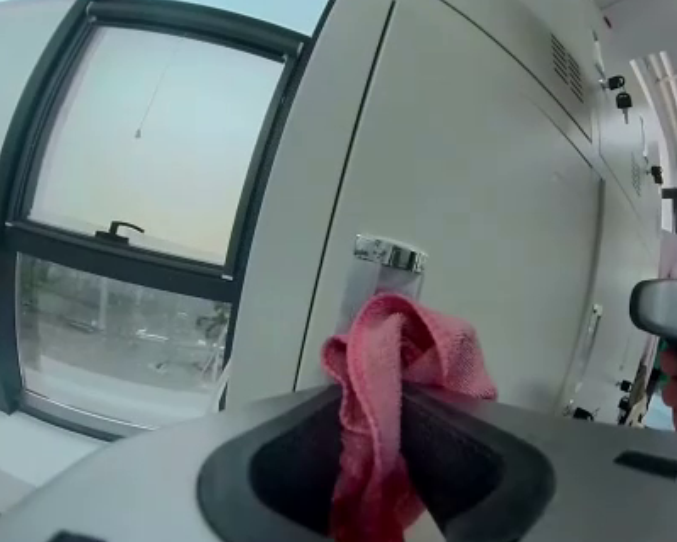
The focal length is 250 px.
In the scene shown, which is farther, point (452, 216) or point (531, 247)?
point (531, 247)

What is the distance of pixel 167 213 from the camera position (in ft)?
2.254

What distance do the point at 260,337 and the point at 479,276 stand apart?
12.9 cm

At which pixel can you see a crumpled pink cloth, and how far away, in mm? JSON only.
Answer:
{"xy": [387, 391], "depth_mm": 90}

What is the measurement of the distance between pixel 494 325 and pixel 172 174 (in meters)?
0.855

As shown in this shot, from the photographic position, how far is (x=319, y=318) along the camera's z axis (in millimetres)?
116

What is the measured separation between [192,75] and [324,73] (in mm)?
868

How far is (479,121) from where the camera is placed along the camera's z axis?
0.133 m

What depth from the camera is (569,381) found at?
21.0 cm

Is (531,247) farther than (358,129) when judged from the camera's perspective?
Yes

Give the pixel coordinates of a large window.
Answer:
(73, 170)

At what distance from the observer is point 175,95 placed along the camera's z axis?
0.631 m

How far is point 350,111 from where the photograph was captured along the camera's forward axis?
0.109m

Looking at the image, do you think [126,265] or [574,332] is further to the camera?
[126,265]

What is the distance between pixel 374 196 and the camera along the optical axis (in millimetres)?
118

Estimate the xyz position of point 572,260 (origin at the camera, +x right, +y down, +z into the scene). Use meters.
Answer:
(0.220, -0.008, 0.185)

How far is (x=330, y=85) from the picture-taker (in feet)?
0.344

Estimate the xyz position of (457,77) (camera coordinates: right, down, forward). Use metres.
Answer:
(0.071, -0.121, 0.125)

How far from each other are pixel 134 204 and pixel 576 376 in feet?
3.398
